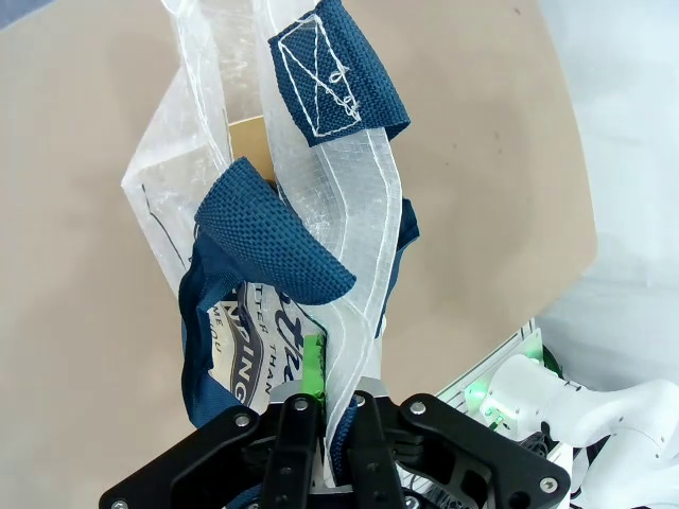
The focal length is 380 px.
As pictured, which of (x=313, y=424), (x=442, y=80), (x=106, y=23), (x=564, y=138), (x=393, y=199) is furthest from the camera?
(x=564, y=138)

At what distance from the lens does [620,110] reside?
1.773 ft

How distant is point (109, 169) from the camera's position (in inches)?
11.37

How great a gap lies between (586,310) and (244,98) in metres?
0.83

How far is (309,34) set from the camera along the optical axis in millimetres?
107

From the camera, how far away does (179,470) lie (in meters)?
0.08

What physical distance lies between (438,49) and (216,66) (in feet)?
0.89

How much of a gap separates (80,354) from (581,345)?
98.3cm

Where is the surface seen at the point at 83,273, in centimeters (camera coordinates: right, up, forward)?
(-24.0, -0.1, 29.3)

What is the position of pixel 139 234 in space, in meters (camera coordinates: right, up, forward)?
(-0.188, 0.034, 0.311)

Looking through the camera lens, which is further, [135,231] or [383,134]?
[135,231]

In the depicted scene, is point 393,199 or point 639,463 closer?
point 393,199

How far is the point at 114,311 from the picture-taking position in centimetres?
31.0

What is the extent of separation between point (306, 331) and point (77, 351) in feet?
0.96

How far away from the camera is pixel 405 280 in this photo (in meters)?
0.44

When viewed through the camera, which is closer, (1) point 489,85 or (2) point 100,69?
(2) point 100,69

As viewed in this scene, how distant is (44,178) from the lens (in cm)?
26.1

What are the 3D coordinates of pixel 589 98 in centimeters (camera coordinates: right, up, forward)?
(46.5, 33.4, 57.9)

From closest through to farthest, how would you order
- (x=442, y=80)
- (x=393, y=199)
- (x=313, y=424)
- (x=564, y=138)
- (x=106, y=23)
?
(x=313, y=424), (x=393, y=199), (x=106, y=23), (x=442, y=80), (x=564, y=138)

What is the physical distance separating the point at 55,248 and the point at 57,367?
0.12 meters

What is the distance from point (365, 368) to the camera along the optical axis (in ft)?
0.40

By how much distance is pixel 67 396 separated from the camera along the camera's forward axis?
29.6 cm

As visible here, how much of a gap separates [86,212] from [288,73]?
0.28 meters
